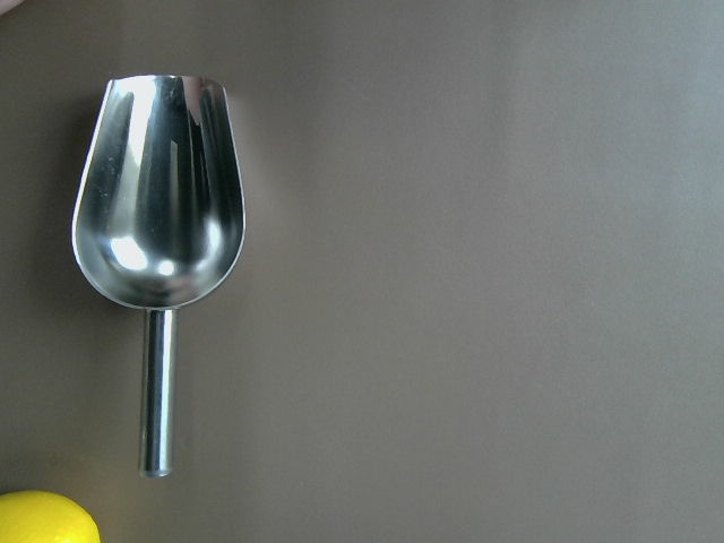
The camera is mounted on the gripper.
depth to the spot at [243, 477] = 36.0 centimetres
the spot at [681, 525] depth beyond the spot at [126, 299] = 8.6 centimetres
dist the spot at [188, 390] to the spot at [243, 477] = 7.2 centimetres
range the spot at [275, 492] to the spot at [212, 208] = 19.9 centimetres
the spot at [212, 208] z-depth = 32.7 centimetres
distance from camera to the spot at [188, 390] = 35.3 centimetres
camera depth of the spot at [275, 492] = 36.2 centimetres
